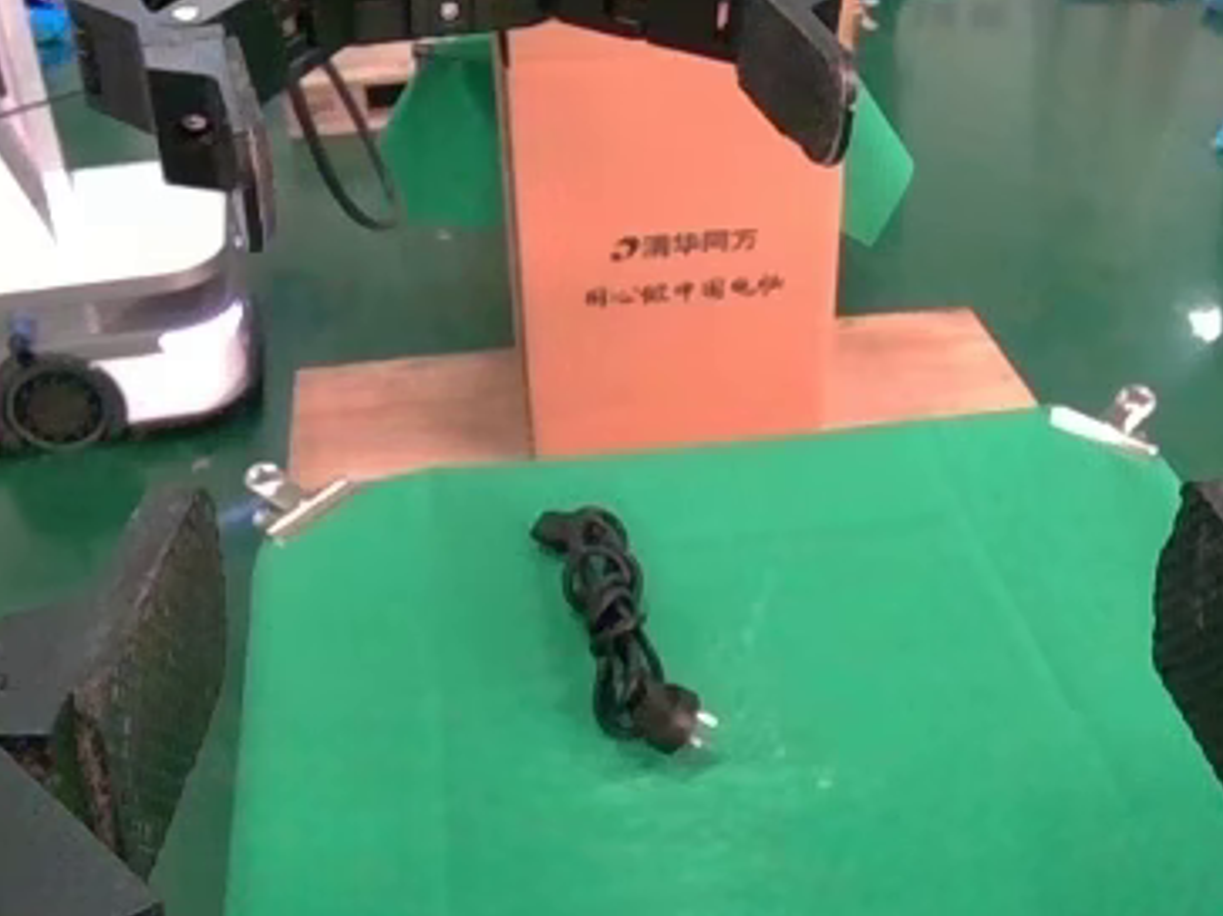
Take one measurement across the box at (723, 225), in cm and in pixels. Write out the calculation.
True span ≈ 40.1 cm
Endpoints: (514, 244), (839, 216)
Apparent span = √((839 - 514)² + (244 - 216)²) = 326 px
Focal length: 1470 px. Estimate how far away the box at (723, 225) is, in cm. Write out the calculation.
Depth = focal length × true span / apparent span = 1470 × 40.1 / 326 = 180.8 cm
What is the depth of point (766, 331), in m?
1.89
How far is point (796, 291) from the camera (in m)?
1.86
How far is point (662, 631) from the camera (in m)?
0.85
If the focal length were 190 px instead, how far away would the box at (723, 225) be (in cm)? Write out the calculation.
Depth = focal length × true span / apparent span = 190 × 40.1 / 326 = 23.4 cm
